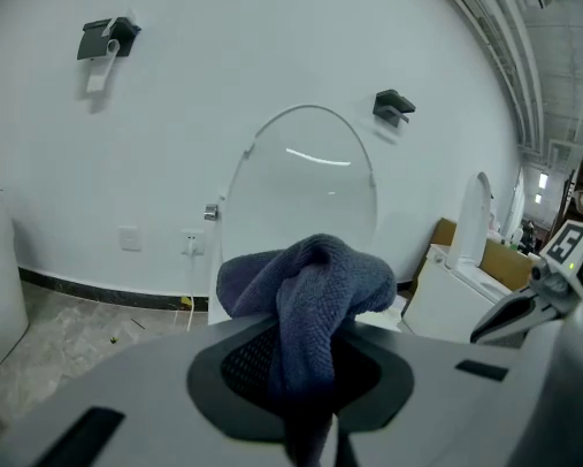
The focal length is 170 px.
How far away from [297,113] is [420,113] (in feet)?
2.852

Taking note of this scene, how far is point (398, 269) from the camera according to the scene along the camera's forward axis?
1103 millimetres

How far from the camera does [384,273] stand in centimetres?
9.4

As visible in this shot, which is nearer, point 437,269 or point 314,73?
point 314,73

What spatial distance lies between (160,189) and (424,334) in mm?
1395

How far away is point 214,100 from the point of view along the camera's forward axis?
17.44 inches

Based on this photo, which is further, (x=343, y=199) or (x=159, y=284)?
(x=159, y=284)

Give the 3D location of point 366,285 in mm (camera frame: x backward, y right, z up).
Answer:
(-88, 41, -29)

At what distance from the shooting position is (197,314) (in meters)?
0.683

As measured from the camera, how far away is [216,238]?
30.5 centimetres

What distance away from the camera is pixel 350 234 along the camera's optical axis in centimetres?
39.3

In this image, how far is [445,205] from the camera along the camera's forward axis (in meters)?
1.036

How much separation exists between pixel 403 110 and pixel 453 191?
0.878 meters

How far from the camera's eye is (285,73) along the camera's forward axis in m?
0.464

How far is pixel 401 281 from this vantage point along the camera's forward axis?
118.9 cm

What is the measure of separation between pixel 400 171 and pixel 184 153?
95.9cm

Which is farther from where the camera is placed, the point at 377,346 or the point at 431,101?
the point at 431,101

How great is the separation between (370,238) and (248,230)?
0.968 ft

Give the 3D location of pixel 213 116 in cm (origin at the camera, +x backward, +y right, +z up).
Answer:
(-46.3, -25.0, 37.0)

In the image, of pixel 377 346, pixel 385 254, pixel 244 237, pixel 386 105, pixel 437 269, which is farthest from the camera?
pixel 385 254

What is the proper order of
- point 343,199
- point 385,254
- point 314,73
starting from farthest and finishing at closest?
point 385,254, point 314,73, point 343,199

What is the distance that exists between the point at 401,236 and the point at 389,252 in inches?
5.12

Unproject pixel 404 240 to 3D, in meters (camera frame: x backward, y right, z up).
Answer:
(-0.998, 0.723, -0.051)
